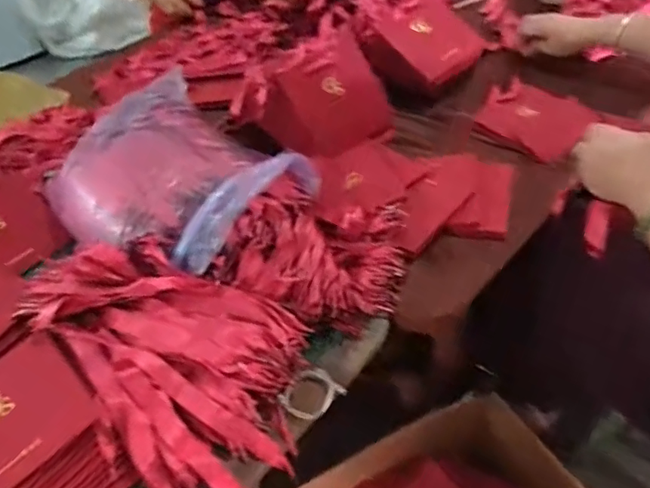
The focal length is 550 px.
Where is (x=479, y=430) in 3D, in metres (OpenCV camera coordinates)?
(0.220, 0.268, 0.803)

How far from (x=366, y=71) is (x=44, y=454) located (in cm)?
64.2

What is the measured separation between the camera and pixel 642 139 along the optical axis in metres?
0.565

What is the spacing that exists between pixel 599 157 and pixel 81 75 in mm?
880

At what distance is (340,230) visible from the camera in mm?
620

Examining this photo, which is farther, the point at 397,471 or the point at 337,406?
the point at 337,406

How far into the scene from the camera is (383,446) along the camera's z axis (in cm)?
80.1

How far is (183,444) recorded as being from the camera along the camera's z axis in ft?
1.599

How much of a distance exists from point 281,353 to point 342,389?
0.228 ft

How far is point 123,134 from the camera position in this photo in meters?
0.682

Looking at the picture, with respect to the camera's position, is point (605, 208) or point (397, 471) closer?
point (605, 208)

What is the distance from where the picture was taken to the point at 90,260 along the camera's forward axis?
0.562 m

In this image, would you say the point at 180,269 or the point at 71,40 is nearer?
the point at 180,269

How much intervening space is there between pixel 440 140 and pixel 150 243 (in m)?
0.414

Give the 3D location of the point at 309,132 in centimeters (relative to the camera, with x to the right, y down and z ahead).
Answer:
(-2.2, -15.2, 75.6)

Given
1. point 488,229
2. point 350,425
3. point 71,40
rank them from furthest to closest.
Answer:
point 71,40 → point 350,425 → point 488,229

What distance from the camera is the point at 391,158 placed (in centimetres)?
73.9

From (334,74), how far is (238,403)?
49.1cm

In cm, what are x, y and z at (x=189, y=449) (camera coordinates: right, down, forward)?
(-12.2, 18.3, 48.9)

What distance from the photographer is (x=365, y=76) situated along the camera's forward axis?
0.827 meters

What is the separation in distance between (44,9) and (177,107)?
1.567 meters

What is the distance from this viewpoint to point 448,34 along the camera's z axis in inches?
33.55

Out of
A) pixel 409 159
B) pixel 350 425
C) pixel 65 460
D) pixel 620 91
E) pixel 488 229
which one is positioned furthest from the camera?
pixel 350 425
